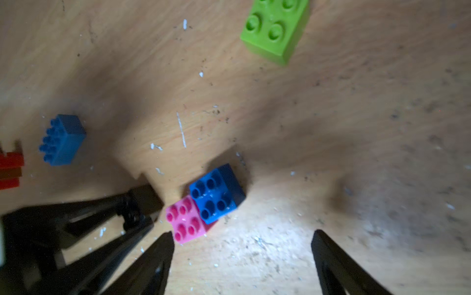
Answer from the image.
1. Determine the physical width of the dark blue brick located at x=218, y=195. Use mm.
36 mm
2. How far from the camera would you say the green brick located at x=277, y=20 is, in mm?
97 mm
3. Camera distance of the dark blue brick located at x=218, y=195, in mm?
122 mm
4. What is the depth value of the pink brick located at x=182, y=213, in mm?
138 mm
